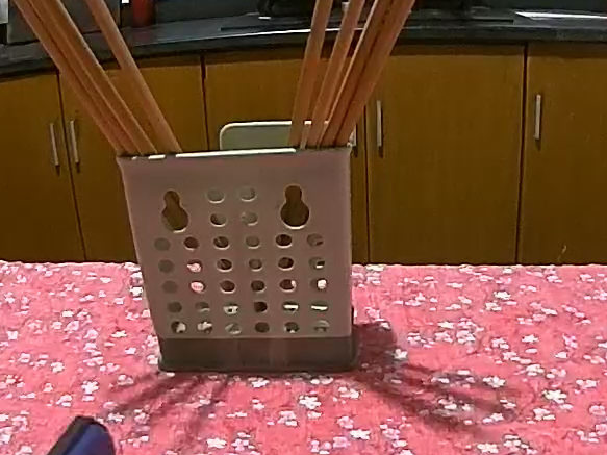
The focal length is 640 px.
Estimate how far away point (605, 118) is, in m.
1.50
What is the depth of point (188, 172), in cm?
33.9
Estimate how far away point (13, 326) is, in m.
0.44
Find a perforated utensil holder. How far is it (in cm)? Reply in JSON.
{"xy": [241, 236], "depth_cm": 35.8}
